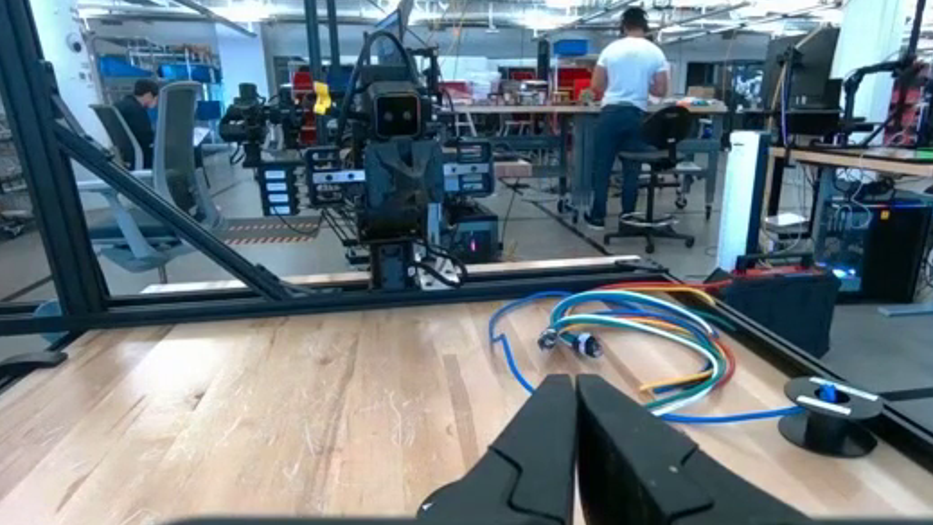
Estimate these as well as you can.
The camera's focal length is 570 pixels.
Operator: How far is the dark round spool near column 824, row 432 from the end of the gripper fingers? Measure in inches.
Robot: 15.7 in.
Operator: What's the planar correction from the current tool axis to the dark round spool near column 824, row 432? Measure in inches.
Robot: Right: 8.7 in; down: 7.4 in.
